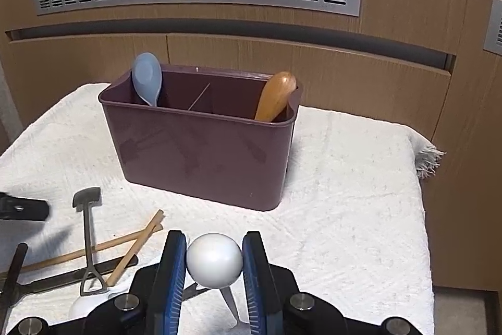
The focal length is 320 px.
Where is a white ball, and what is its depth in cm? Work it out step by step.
Pixel: (214, 255)
Opposite edges: (214, 233), (214, 288)
Span in pixels = 288 - 233 = 55 px
True span ≈ 2.0 cm
Distance = focal length × true span / span in pixels = 320 × 2.0 / 55 = 11.6 cm
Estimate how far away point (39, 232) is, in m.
0.301
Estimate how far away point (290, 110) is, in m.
0.267
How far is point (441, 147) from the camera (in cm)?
42.0
